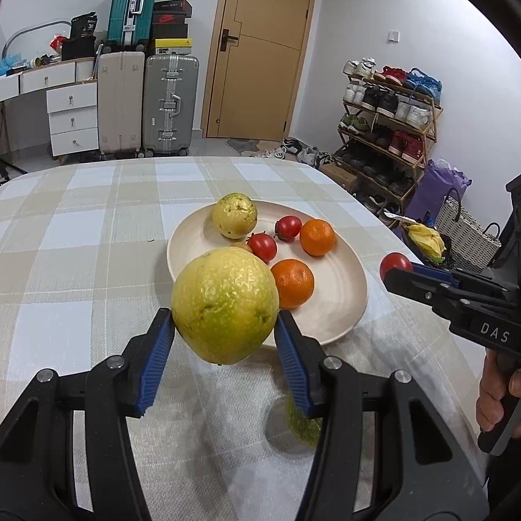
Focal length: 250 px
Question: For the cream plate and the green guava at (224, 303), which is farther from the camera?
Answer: Out of the cream plate and the green guava at (224, 303), the one further from the camera is the cream plate.

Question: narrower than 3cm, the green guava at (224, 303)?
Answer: nope

